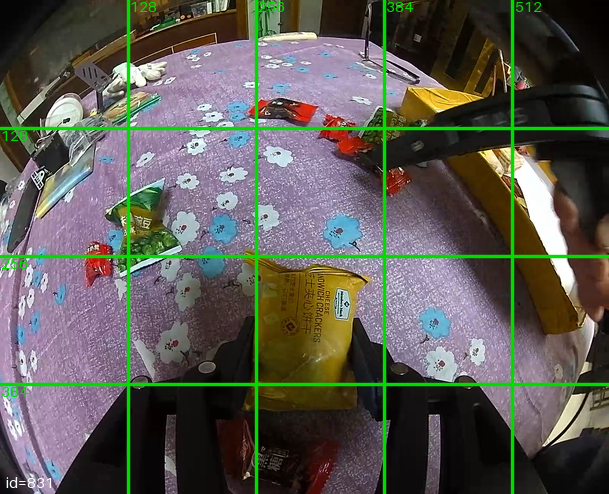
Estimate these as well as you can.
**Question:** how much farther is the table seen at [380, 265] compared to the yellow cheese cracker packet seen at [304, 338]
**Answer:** 2.0 inches more distance.

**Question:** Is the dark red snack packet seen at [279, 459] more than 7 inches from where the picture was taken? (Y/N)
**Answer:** N

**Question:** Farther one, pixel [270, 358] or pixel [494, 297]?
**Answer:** Farther: pixel [494, 297]

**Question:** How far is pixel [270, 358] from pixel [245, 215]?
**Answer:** Looks like 3.9 inches.

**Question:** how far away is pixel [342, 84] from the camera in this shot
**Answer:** About 10.2 inches.

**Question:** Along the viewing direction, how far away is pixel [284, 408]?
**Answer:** It's roughly 3.5 inches from the lens.

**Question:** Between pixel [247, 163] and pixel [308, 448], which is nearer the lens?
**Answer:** Pixel [308, 448] is in front.

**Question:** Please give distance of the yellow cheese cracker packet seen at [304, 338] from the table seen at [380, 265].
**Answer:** Best guess: 3.1 inches.

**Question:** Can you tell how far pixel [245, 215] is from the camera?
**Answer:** The depth is 6.1 inches.

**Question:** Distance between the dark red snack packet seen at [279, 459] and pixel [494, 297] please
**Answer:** Somewhere around 7.4 inches.

